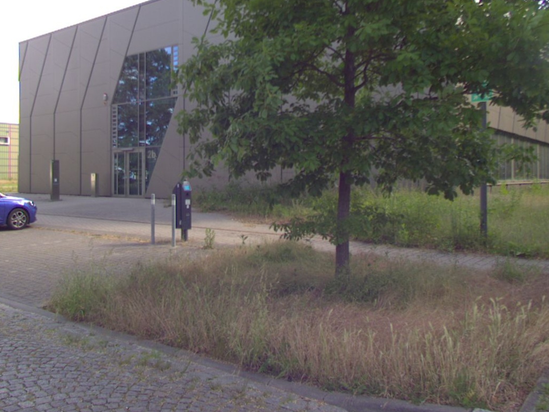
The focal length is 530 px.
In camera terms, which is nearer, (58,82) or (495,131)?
(495,131)

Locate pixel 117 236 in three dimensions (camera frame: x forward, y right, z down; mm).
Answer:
(12623, -3841, 736)

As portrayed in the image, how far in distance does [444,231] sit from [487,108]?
6.67 m

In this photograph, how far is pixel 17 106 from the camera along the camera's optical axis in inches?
1286

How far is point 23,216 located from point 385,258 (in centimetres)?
1039

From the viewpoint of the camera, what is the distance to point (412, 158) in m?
6.23

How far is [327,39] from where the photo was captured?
5.22m

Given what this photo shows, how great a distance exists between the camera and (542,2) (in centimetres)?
456

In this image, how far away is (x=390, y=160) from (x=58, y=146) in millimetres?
28248

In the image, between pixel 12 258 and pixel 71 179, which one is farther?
pixel 71 179

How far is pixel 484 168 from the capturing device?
6.58 metres

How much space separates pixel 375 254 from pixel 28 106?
29.4 m

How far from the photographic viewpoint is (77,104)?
29199mm

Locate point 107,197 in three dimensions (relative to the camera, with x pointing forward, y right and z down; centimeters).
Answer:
(2813, -917, -45)

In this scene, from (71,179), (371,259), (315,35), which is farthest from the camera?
(71,179)

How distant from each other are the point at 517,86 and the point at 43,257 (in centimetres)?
845

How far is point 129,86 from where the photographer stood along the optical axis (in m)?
54.9

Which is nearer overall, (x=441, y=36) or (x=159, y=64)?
(x=441, y=36)

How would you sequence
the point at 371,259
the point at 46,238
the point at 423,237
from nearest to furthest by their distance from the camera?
the point at 371,259 → the point at 423,237 → the point at 46,238

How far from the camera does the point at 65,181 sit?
30110 millimetres

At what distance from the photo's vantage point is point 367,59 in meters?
6.83

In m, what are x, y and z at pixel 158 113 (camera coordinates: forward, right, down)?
(52.02, -11.73, -9.06)

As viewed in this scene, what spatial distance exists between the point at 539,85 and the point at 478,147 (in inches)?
69.1
